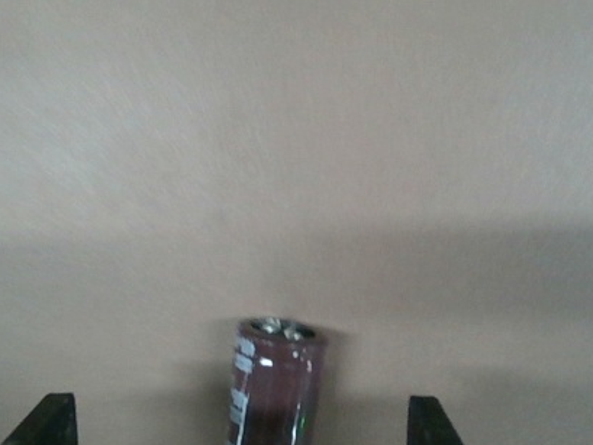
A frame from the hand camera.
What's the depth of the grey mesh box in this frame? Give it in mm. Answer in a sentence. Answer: I can't answer that: there isn't a grey mesh box in the photo.
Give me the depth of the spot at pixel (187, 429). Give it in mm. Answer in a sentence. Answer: Measured from the camera, the spot at pixel (187, 429) is 202 mm away.
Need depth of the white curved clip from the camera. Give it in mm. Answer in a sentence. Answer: I don't see the white curved clip anywhere in the frame.
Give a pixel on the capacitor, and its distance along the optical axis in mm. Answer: (273, 429), 172 mm
